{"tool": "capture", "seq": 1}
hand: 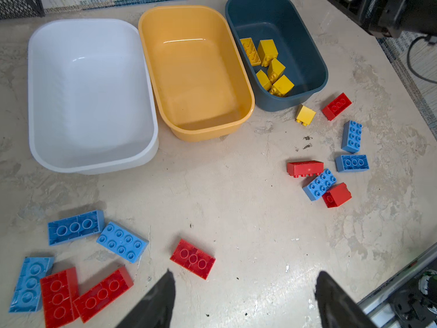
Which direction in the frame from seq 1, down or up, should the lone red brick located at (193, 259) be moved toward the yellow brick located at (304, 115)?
up
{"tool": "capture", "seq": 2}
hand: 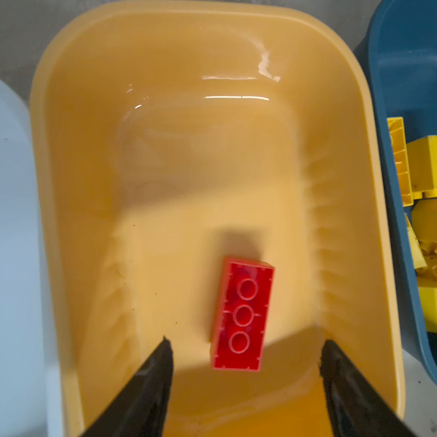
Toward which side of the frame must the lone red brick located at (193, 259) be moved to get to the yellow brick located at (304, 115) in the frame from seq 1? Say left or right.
right
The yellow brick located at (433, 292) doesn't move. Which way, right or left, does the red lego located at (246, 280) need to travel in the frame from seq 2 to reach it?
right
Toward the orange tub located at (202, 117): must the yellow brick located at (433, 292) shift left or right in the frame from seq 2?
left
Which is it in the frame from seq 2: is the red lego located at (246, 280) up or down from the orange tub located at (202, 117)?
down
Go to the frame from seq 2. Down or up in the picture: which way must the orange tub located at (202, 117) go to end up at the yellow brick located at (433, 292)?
down
